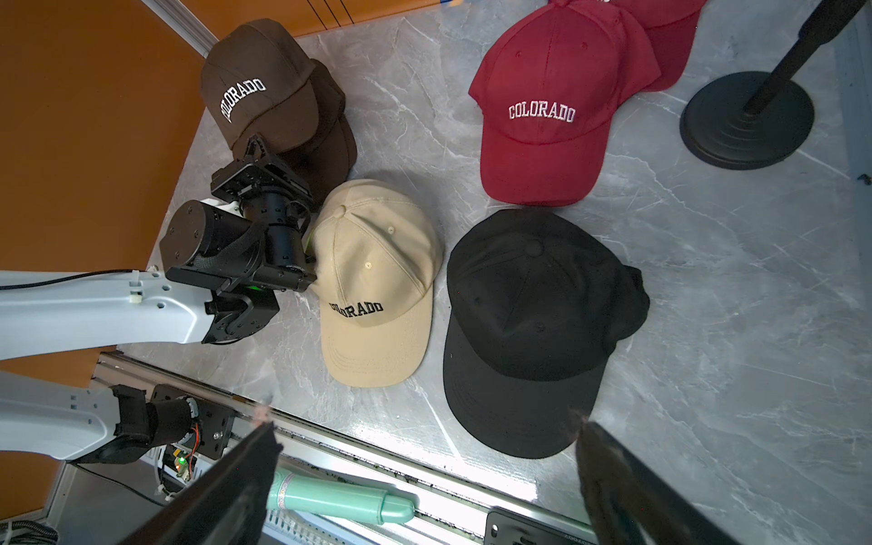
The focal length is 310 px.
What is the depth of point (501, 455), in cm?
35.6
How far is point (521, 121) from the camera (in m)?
0.390
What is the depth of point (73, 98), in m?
0.577
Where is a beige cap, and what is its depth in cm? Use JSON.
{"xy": [378, 265], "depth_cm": 36.7}
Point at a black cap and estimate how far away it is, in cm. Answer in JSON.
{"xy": [532, 320], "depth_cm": 27.5}
